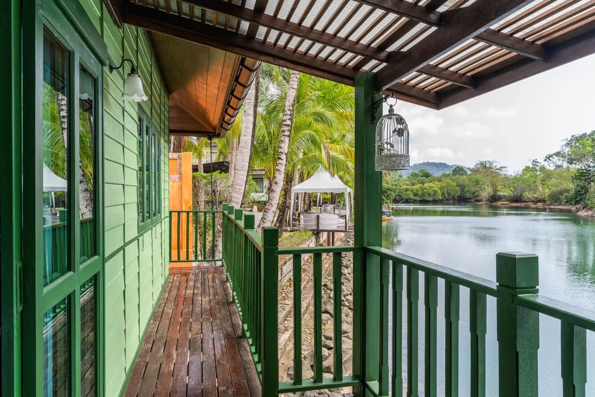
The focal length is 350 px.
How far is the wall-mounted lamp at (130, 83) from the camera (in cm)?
234.0
